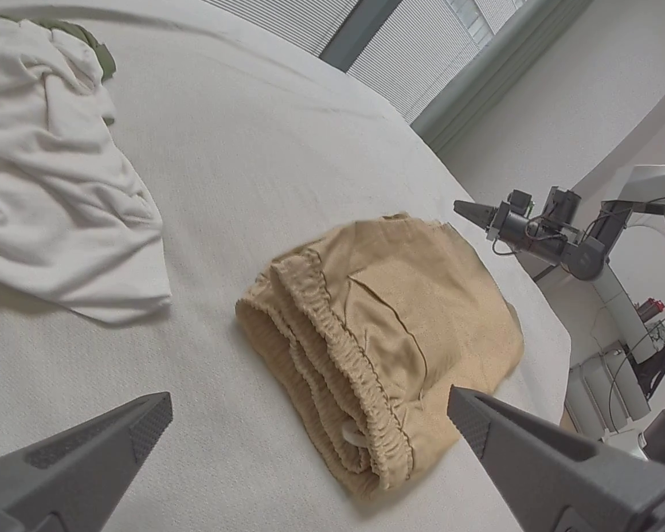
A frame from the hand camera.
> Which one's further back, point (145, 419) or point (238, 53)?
Point (238, 53)
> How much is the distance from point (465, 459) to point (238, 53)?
About 709mm
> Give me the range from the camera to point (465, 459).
About 239mm
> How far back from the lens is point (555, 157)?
About 1534mm
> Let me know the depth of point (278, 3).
About 926mm
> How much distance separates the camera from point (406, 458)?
About 155mm
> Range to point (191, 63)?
About 340mm
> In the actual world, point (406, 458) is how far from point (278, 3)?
About 1427mm
